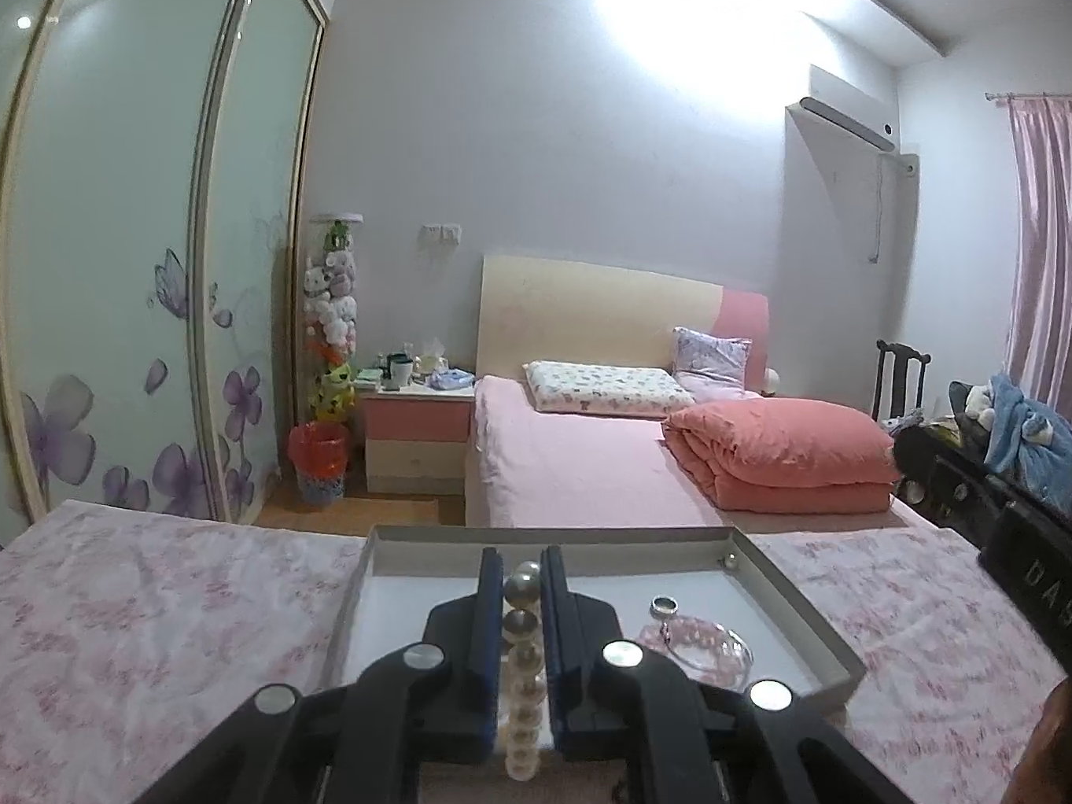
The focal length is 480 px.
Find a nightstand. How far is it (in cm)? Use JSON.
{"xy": [415, 426], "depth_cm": 192.5}
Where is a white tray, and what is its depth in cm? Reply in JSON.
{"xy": [407, 572], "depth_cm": 36.4}
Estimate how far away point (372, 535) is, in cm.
35.4
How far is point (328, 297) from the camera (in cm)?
183.9
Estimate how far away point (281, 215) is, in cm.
170.7
